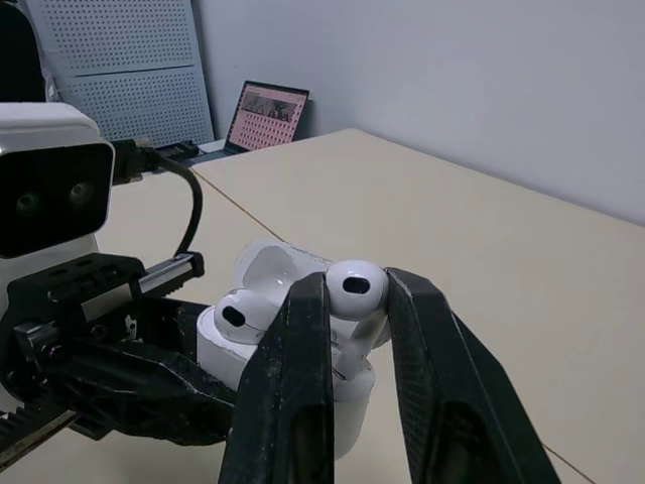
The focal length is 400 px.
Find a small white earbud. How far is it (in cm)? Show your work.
Location: (245, 315)
Edge pixels: (229, 339), (256, 294)
Apparent size = √((256 − 229)² + (339 − 294)²) = 52 px
Actual size ≈ 1.4 cm
Distance = focal length × actual size / apparent size = 400 × 1.4 / 52 = 10.8 cm
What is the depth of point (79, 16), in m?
1.178
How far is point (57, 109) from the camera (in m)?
0.127
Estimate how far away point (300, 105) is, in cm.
101.4
